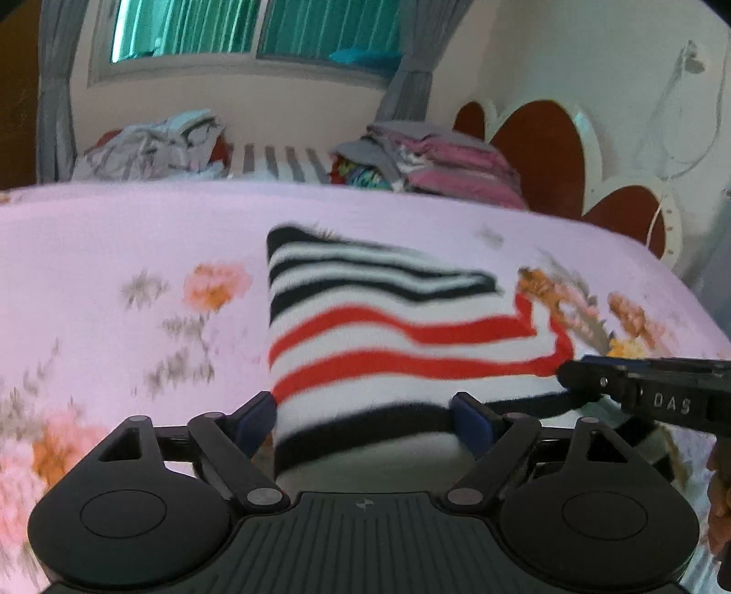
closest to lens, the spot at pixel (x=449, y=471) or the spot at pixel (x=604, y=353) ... spot at pixel (x=449, y=471)
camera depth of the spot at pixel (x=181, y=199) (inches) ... 12.3
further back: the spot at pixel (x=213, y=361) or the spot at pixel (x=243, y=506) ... spot at pixel (x=213, y=361)
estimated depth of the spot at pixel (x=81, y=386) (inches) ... 5.8
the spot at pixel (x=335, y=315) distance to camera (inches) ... 7.4
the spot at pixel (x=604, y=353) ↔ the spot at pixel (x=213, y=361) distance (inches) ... 14.1
